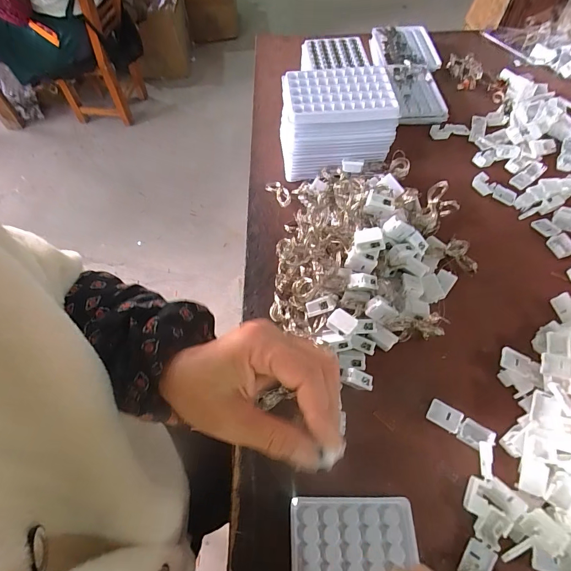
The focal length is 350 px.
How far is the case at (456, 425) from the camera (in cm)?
31.4
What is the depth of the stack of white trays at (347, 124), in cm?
45.3
